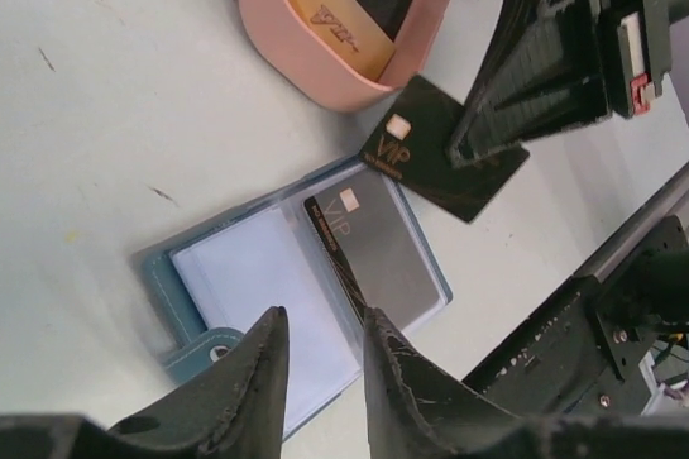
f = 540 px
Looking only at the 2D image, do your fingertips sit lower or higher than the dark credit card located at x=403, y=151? Lower.
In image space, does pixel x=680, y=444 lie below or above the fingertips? Below.
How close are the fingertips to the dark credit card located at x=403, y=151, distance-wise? 6.4 in.
